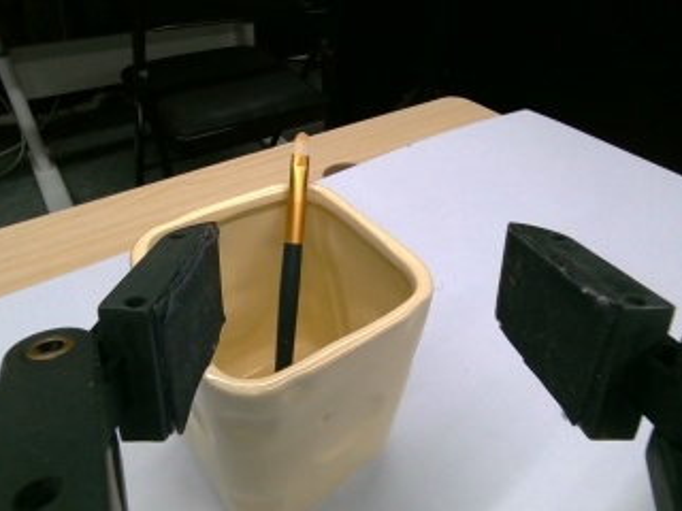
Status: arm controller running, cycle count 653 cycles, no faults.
the depth at the thin brush at pixel (290, 273)?
The thin brush at pixel (290, 273) sits about 7.2 in away.
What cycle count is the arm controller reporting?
The arm controller reports 653 cycles.
what is distance between point (3, 50) and point (314, 337)
Approximately 56.3 in.
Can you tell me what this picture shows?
A cream-coloured, square-shaped cup holding a thin brush with a black and gold handle sits on a table between two black gripper fingers, with a dark chair in the background.
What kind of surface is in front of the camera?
It is a light wood-coloured table with a pale, whitish covering over much of it.
What is the true 3D distance from point (94, 316) to the thin brush at pixel (290, 273)?
Estimated: 6.1 in.
